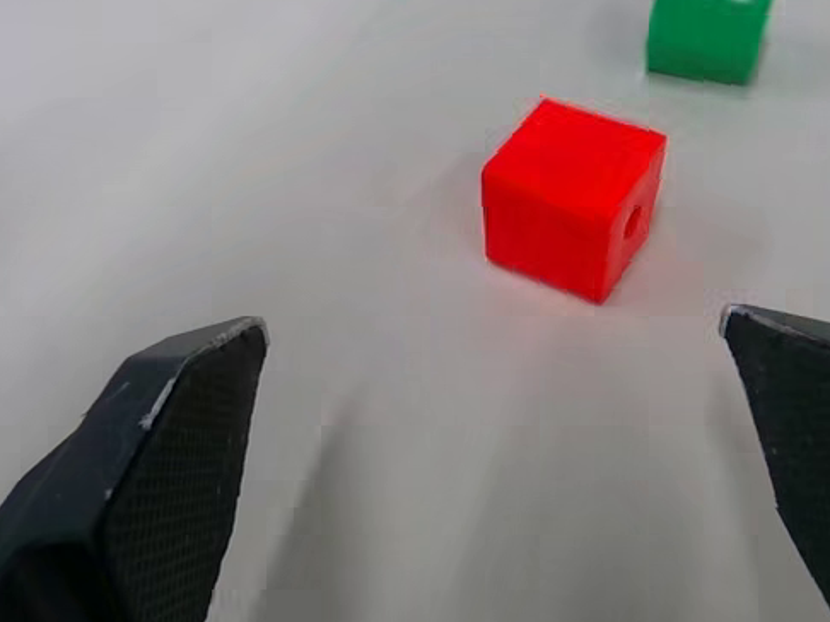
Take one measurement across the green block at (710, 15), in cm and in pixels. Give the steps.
Physical span ≈ 3.0 cm
Opposite edges: (652, 6), (765, 25)
Span in pixels = √((765 - 652)² + (25 - 6)²) = 115 px
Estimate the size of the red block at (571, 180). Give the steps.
Physical span ≈ 3.9 cm
Opposite edges: (541, 281), (592, 113)
Span in pixels = √((592 - 541)² + (281 - 113)²) = 176 px
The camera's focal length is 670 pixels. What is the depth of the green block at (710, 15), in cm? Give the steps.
Distance from the camera = focal length · physical span / span in pixels = 670 · 3.0 / 115 = 17.5 cm
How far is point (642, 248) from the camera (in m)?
0.16
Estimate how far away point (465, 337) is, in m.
0.14
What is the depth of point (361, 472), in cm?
12.6
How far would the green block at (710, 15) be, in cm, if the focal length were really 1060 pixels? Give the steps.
Distance from the camera = focal length · physical span / span in pixels = 1060 · 3.0 / 115 = 27.7 cm
